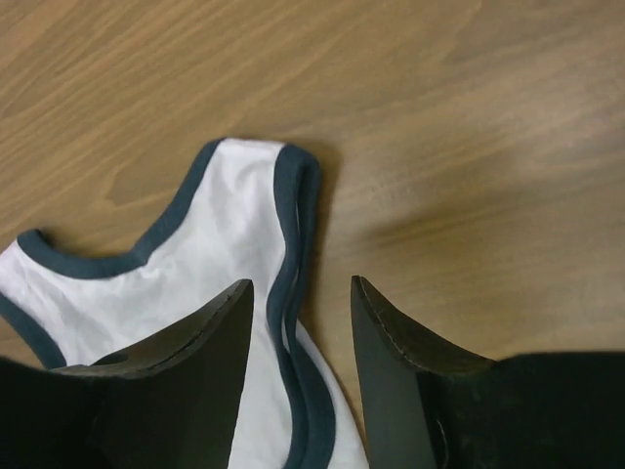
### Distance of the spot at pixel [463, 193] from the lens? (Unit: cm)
Estimated at 18.7 centimetres.

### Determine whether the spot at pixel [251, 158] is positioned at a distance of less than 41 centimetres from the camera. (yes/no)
yes

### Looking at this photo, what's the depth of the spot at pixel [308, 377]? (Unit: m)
Close to 0.226 metres.

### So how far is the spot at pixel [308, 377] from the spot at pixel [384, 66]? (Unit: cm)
My estimate is 17.5 centimetres.

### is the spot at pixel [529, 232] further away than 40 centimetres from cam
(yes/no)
no

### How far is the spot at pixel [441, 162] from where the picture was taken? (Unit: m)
Around 0.188 metres.

